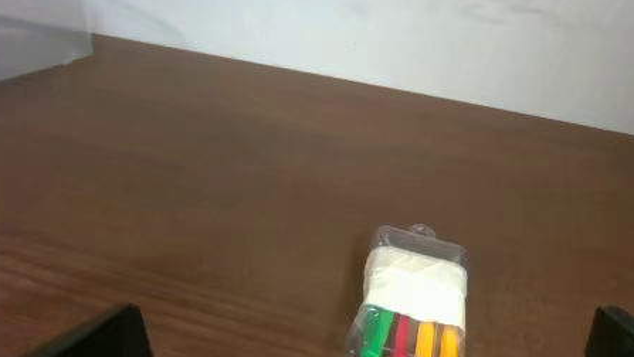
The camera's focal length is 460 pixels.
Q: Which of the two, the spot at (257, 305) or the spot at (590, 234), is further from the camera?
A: The spot at (590, 234).
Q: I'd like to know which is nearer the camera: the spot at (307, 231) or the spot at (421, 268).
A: The spot at (421, 268).
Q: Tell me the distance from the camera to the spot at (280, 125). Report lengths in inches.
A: Roughly 19.9 inches.
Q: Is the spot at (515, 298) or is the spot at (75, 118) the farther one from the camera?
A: The spot at (75, 118).
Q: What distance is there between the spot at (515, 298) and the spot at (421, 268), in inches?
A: Roughly 3.4 inches.
